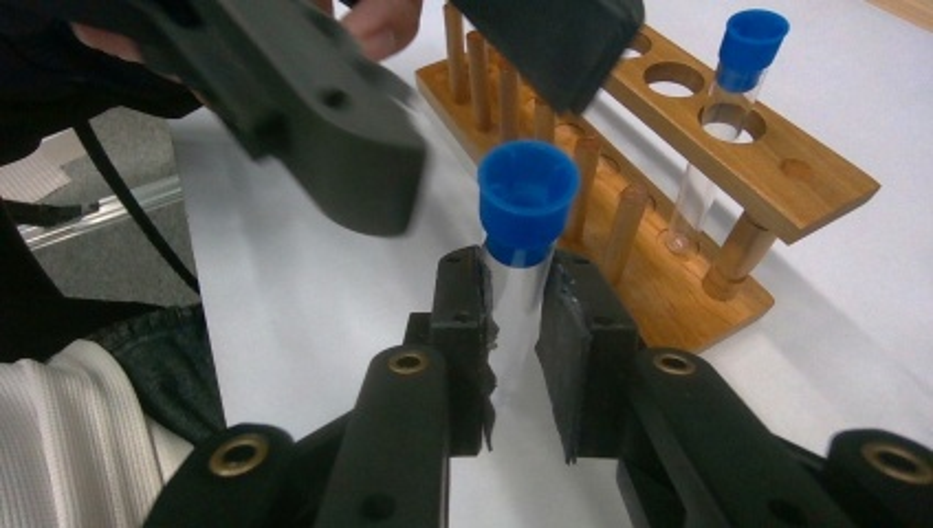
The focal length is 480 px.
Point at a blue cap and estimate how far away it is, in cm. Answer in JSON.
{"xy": [529, 177], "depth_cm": 6.9}
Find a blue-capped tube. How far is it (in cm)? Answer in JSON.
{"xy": [755, 27], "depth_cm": 14.1}
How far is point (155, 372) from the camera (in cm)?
27.1
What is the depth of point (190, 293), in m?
1.001
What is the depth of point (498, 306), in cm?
8.6
